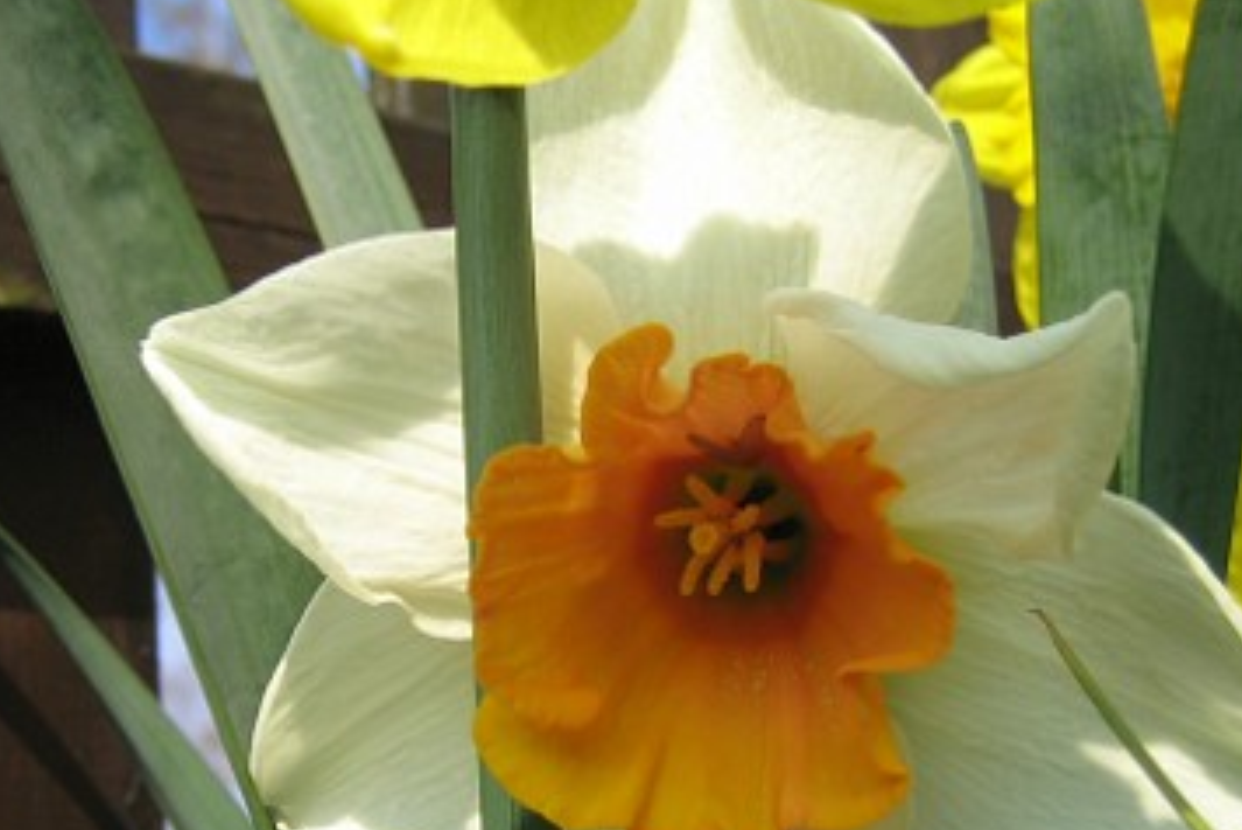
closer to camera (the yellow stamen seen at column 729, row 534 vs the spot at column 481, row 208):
The spot at column 481, row 208
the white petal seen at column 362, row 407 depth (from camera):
20.3cm
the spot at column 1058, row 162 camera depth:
23.1cm
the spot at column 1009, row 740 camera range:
20.5cm
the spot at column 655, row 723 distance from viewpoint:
20.5cm
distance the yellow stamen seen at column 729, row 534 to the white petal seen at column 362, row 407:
3.1cm
